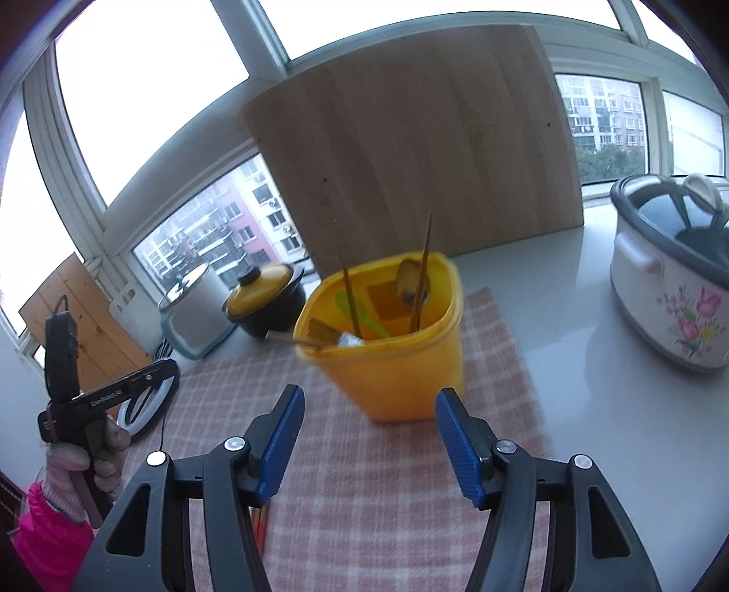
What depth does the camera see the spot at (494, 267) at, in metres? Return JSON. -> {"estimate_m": 0.429}
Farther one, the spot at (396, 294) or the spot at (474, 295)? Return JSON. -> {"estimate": "spot at (474, 295)"}
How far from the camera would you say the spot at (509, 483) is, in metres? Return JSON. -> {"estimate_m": 0.058}
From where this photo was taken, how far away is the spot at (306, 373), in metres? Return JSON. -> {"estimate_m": 0.407}
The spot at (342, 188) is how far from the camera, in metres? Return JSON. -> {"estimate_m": 0.440}
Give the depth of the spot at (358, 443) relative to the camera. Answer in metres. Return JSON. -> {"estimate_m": 0.292}
